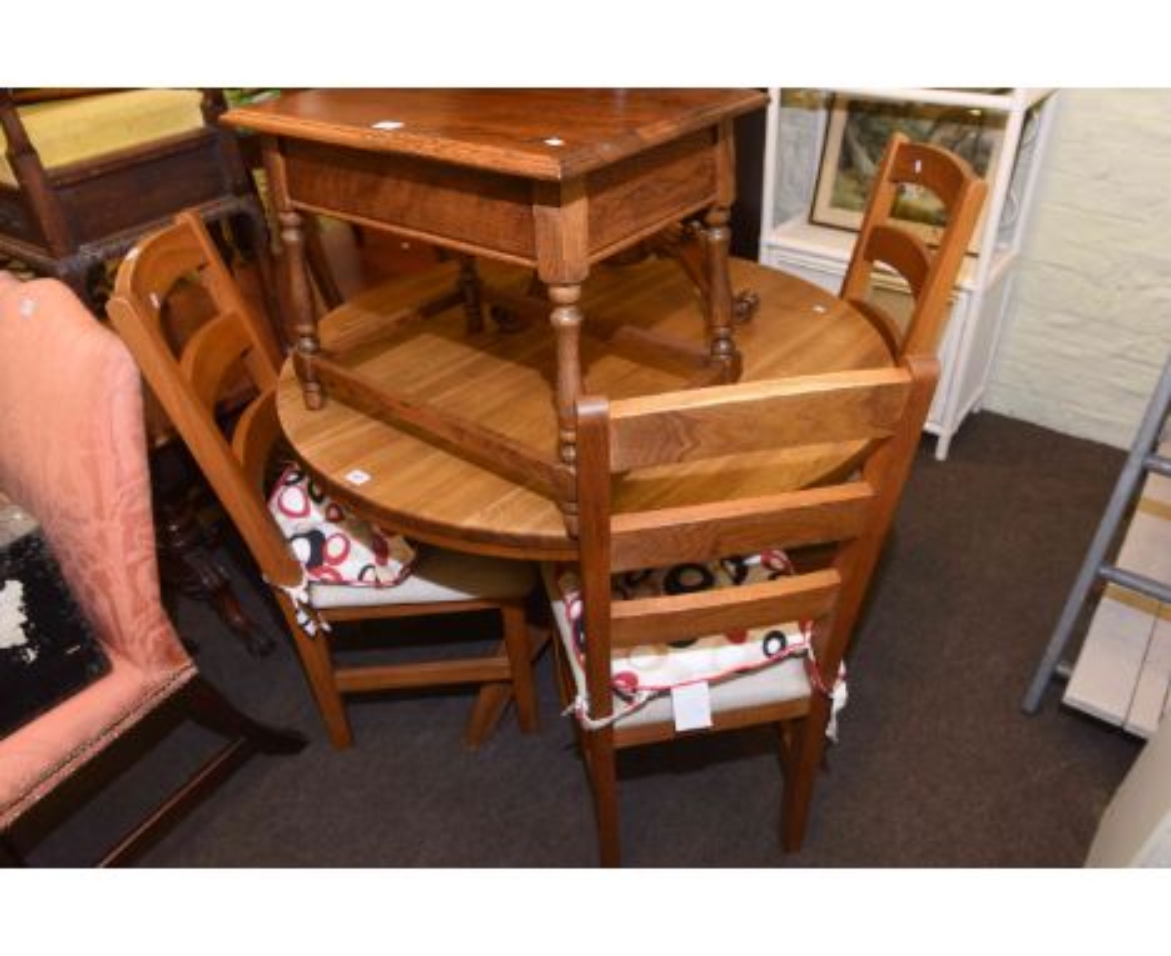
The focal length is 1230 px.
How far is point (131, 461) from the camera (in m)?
1.761
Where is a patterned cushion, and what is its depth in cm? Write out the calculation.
Pixel: (696, 649)
Endpoints: (569, 626), (801, 624)
Size in pixels = √((801 − 569)² + (626 − 624)²) = 232 px
True size ≈ 34.5 cm
Depth = focal length × true size / size in pixels = 1230 × 34.5 / 232 = 182.9 cm
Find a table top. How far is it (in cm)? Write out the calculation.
Pixel: (529, 401)
Endpoints: (294, 441), (884, 346)
Size in pixels = √((884 − 294)² + (441 − 346)²) = 598 px
True size ≈ 97.8 cm
Depth = focal length × true size / size in pixels = 1230 × 97.8 / 598 = 201.2 cm
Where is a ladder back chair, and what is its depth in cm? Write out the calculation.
Pixel: (258, 524)
Endpoints: (123, 264), (489, 729)
Size in pixels = √((489 − 123)² + (729 − 264)²) = 592 px
True size ≈ 100.0 cm
Depth = focal length × true size / size in pixels = 1230 × 100.0 / 592 = 207.8 cm
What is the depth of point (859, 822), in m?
2.162
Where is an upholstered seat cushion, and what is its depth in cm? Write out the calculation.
Pixel: (689, 659)
Endpoints: (556, 621), (804, 666)
Size in pixels = √((804 − 556)² + (666 − 621)²) = 252 px
True size ≈ 37.5 cm
Depth = focal length × true size / size in pixels = 1230 × 37.5 / 252 = 183.0 cm
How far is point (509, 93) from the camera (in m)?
1.735
